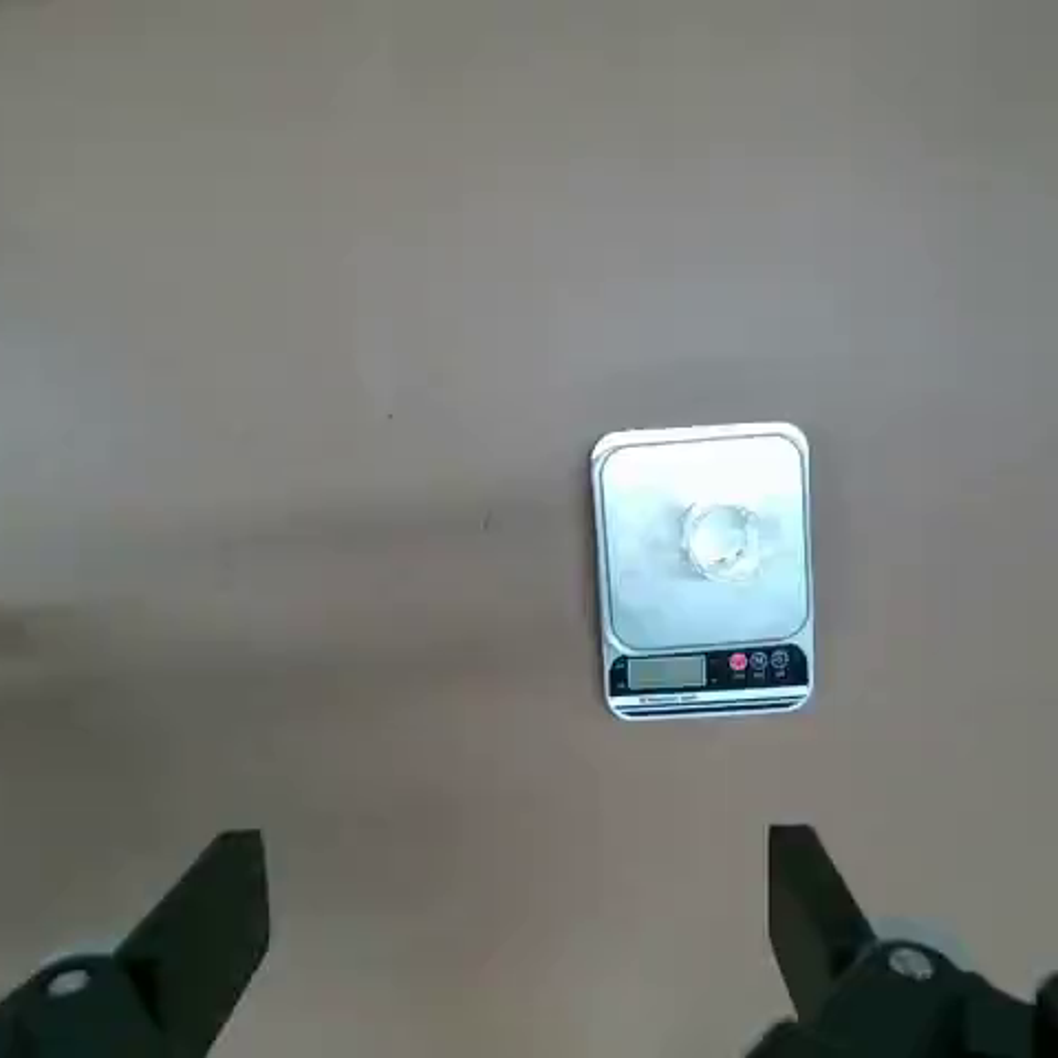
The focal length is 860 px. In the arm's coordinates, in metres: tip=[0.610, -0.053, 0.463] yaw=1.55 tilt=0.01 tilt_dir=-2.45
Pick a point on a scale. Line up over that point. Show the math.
Scale: at (704, 505)
Where the gripper would land: (565, 540)
Error right in the image ≈ 0.093 m
Error up in the image ≈ 0.027 m
Image right, in the arm's axes = (cos(yaw), sin(yaw)) = (cos(1.55), sin(1.55)) = (0.021, 1.000)
Image up, in the arm's axes = (-sin(yaw), cos(yaw)) = (-1.000, 0.021)
Move = error right × image right + error up × image up = 0.093 × (0.021, 1.000) + 0.027 × (-1.000, 0.021) = (-0.025, 0.094) m
Target = tip + move = (0.610, -0.053) + (-0.025, 0.094) = (0.585, 0.041) m
Distance to move = √((-0.025)² + 0.094²) = 0.097 m
Lined up to begin with (within 0.02 m)? 0.097 ≥ 0.02, so no
